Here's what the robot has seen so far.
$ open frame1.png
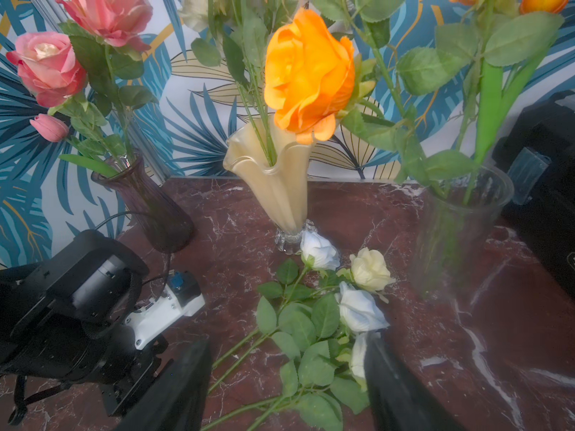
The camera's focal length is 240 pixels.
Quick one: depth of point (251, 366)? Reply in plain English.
The camera's distance to point (251, 366) comes out to 37.9 cm.
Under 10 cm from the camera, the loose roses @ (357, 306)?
No
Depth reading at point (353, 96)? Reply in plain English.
Along the camera's viewing axis, point (353, 96) is 16.3 cm out.
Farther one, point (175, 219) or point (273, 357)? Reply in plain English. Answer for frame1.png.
Looking at point (175, 219) and point (273, 357), the one further back is point (175, 219).
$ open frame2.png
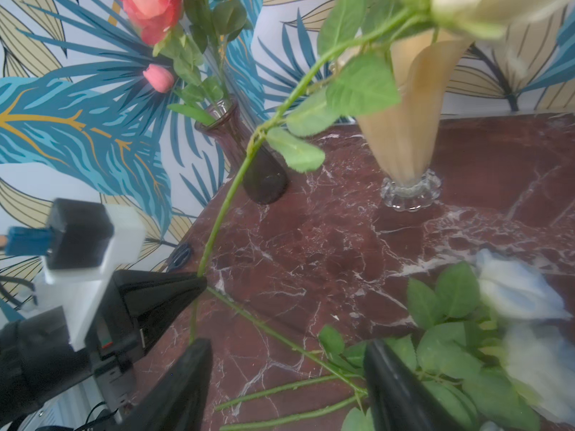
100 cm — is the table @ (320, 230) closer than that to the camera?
Yes
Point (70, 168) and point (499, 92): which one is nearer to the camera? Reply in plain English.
Between point (70, 168) and point (499, 92), the lens is nearest to point (499, 92).
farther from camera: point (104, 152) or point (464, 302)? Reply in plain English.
In terms of distance to the camera, between point (104, 152) and point (464, 302) the larger belongs to point (104, 152).
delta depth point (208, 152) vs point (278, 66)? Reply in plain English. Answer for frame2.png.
How much farther point (208, 152) is than point (278, 66) from the camera: 12.6 cm.
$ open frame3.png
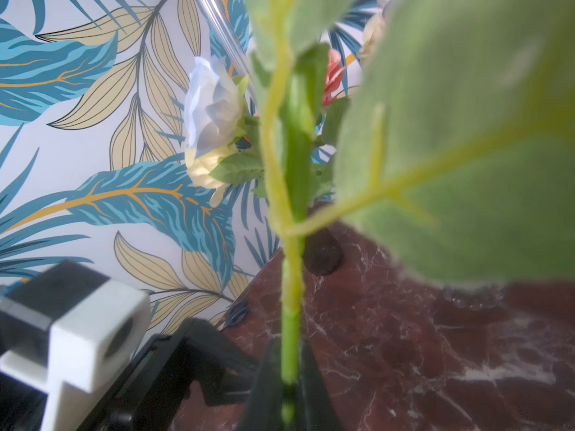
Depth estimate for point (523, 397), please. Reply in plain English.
The camera's distance to point (523, 397) comes out to 31.1 cm.
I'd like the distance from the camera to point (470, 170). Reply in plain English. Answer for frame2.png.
In camera coordinates, point (470, 170) has a depth of 39.1 cm.
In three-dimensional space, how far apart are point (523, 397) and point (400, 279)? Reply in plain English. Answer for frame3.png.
Going straight from point (523, 397) to point (400, 279) covers 22.5 cm.
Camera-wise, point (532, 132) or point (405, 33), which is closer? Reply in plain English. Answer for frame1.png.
Of point (532, 132) and point (405, 33), the camera is closer to point (532, 132).
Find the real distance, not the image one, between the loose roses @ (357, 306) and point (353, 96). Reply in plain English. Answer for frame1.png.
The vector from the loose roses @ (357, 306) to point (353, 96) has a length of 26.9 cm.
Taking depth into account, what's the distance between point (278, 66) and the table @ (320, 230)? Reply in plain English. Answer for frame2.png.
The estimated distance from the table @ (320, 230) to point (278, 66) is 42.3 cm.
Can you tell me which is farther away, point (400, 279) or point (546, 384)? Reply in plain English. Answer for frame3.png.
Between point (400, 279) and point (546, 384), the more distant from the lens is point (400, 279).
